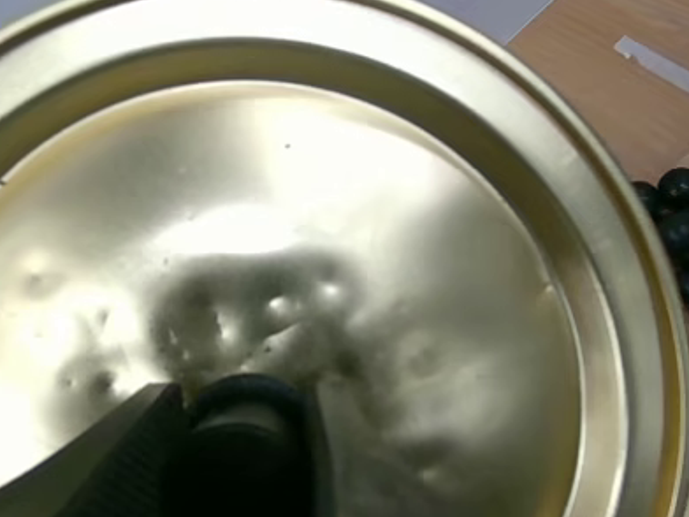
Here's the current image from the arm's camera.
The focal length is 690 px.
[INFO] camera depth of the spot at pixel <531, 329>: 16.1 cm.
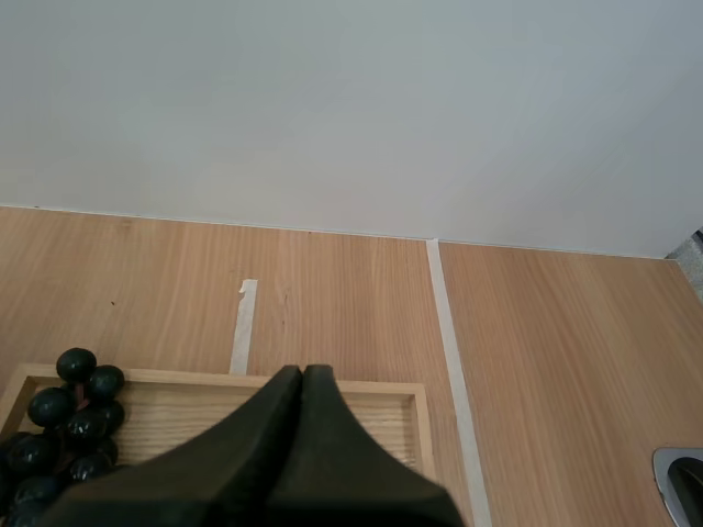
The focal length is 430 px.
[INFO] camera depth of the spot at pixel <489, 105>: 29.6 cm.
